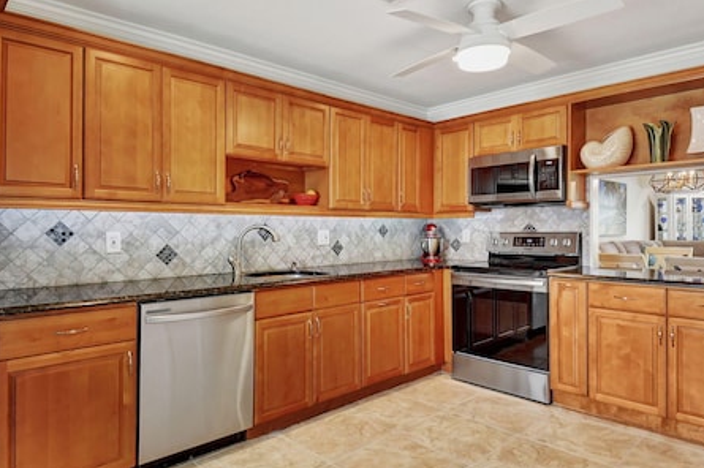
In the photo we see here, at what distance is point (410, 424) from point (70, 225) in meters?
2.42

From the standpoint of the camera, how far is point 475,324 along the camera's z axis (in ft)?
12.9

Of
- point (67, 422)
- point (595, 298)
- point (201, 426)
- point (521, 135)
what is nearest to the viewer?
point (67, 422)

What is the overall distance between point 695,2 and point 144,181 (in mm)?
3102

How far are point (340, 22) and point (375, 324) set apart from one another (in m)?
2.07

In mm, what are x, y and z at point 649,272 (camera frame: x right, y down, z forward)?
(2042, 271, 3336)

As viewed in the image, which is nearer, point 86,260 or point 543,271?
point 86,260

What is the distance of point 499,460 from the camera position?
2.62 metres

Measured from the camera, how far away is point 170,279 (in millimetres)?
3091

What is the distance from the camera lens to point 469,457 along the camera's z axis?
266 cm

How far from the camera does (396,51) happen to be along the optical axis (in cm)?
323

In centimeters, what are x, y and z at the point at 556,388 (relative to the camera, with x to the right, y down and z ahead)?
(147, 112, 346)

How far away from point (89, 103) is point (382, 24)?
166 cm

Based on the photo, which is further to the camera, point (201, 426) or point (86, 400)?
point (201, 426)

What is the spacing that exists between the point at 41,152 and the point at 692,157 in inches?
156

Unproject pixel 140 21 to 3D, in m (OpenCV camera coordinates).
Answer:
(-1.18, -1.18, 2.75)

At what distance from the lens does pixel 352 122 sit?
3.97m

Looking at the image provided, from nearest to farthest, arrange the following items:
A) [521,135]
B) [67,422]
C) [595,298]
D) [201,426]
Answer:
[67,422], [201,426], [595,298], [521,135]

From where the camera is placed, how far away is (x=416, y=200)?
449cm

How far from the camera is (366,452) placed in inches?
107

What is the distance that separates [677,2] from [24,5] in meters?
3.30

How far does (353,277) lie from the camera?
347 cm

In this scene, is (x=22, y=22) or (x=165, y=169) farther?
(x=165, y=169)
